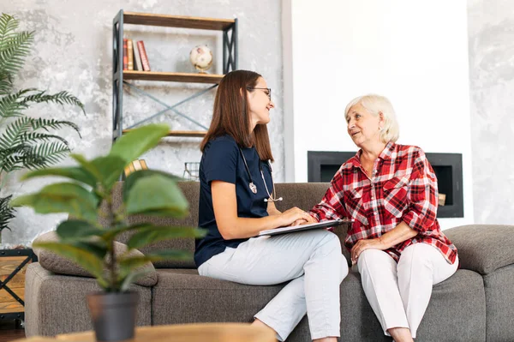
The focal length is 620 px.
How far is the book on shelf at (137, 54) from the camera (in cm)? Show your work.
Opposite edges: (134, 40), (139, 71)
Actual size ≈ 23.0 cm
Size in the image = √((139 - 134)² + (71 - 40)²) = 31 px
Distance = focal length × actual size / size in the image = 620 × 23.0 / 31 = 460.0 cm
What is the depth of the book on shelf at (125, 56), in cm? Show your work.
Opposite edges: (125, 38), (125, 70)
Actual size ≈ 23.4 cm
Size in the image = 70 - 38 = 32 px
Distance = focal length × actual size / size in the image = 620 × 23.4 / 32 = 453.4 cm
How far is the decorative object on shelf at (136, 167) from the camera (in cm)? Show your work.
Opposite edges: (124, 171), (146, 163)
Actual size ≈ 14.1 cm
Size in the image = √((146 - 124)² + (171 - 163)²) = 23 px
Distance = focal length × actual size / size in the image = 620 × 14.1 / 23 = 380.1 cm
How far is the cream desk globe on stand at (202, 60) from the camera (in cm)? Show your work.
Opposite edges: (201, 45), (201, 72)
Actual size ≈ 20.6 cm
Size in the image = 72 - 45 = 27 px
Distance = focal length × actual size / size in the image = 620 × 20.6 / 27 = 473.0 cm
